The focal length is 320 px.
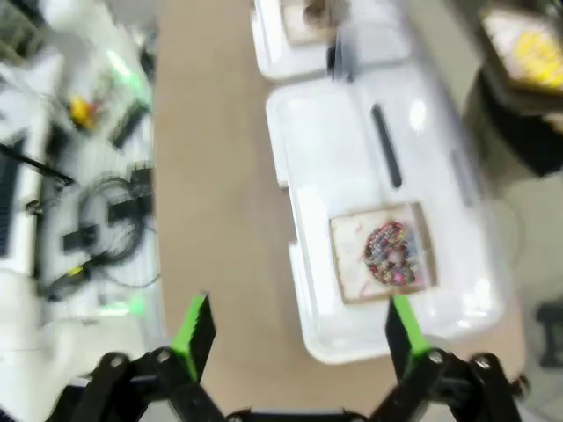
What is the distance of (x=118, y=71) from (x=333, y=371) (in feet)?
3.068

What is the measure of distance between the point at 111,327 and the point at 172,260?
220mm

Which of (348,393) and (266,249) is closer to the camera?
(348,393)

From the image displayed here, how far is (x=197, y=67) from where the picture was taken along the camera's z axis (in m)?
0.621

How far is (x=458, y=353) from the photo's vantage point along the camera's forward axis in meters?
0.406

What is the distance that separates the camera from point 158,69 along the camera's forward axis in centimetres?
64.1

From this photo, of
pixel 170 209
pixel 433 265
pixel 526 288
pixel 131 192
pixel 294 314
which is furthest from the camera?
pixel 526 288

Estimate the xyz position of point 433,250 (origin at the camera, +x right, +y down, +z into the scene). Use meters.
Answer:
(0.212, 0.047, 0.427)

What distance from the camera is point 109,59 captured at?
29.01 inches

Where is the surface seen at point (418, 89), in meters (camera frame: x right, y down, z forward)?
(0.244, -0.237, 0.524)

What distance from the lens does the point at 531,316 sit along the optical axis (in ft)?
3.718

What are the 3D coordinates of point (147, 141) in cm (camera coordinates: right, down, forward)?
(-36.8, -20.3, 77.7)

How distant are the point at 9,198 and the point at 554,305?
2285 millimetres

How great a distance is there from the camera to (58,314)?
0.705 m

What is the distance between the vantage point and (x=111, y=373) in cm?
8.1

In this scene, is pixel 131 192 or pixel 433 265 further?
pixel 131 192

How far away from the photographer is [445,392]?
8.3 cm

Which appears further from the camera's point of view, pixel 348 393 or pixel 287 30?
pixel 287 30

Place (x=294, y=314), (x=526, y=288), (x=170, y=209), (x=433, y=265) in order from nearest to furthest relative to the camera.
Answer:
(x=433, y=265) → (x=294, y=314) → (x=170, y=209) → (x=526, y=288)

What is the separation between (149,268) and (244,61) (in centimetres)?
50.9

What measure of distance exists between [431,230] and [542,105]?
255 mm

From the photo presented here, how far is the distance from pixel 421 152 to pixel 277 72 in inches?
11.87

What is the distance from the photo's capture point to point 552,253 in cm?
119.5
